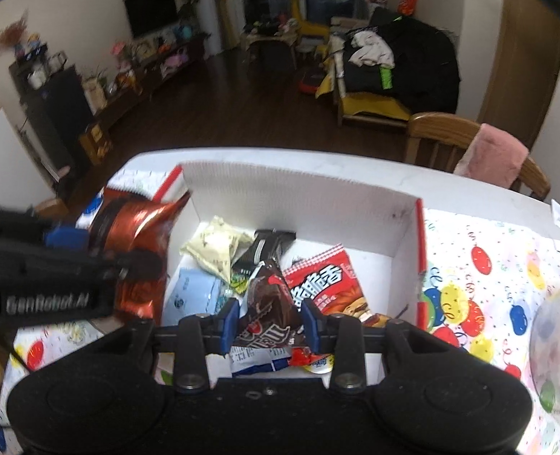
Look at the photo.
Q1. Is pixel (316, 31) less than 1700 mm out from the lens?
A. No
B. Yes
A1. A

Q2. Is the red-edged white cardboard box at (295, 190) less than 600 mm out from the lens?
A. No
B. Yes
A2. B

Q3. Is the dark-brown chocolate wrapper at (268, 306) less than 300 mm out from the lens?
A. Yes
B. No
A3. A

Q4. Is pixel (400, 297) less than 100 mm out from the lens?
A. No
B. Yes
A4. A

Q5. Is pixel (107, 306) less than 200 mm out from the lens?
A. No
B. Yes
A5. B

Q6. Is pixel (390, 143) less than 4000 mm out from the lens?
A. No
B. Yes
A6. B

